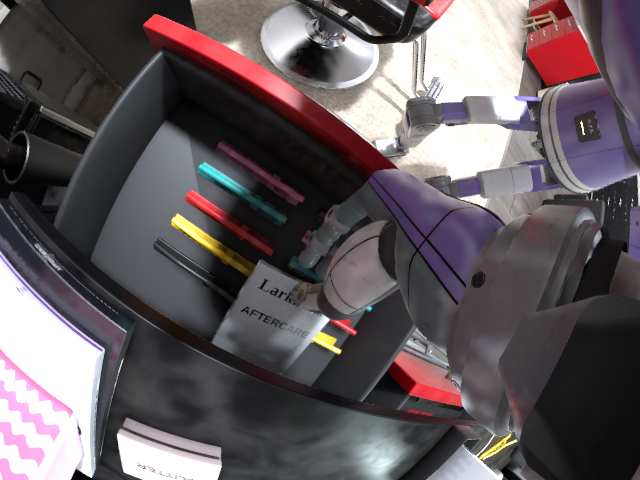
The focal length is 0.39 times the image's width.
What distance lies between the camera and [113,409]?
0.367ft

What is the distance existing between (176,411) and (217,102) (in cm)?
25.4

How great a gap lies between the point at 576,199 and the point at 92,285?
7.911 feet

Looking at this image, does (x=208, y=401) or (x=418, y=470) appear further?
(x=418, y=470)

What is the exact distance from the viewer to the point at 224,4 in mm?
728

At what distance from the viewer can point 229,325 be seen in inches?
8.94

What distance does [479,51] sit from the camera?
1.15 metres

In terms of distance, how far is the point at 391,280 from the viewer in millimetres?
90

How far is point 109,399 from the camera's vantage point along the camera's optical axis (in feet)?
0.34

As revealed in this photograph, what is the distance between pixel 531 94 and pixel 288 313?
260.0cm

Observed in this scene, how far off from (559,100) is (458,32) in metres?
1.42

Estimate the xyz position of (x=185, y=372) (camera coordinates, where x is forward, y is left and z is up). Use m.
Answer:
(0.127, 0.086, -0.085)

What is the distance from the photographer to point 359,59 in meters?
0.90

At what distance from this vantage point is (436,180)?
554 mm

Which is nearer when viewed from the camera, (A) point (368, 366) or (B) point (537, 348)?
(B) point (537, 348)

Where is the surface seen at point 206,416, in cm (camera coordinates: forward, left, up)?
(13.3, 8.1, -12.6)

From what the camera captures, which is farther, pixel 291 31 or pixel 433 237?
pixel 291 31

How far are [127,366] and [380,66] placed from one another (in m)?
1.32

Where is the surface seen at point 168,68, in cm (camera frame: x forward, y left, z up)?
(15.4, 13.4, 15.1)

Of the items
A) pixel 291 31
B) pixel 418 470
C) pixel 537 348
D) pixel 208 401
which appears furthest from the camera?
pixel 291 31

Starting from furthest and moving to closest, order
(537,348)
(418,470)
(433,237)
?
(418,470) > (433,237) > (537,348)

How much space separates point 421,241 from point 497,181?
24.30 inches

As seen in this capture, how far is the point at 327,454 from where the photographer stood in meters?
0.17
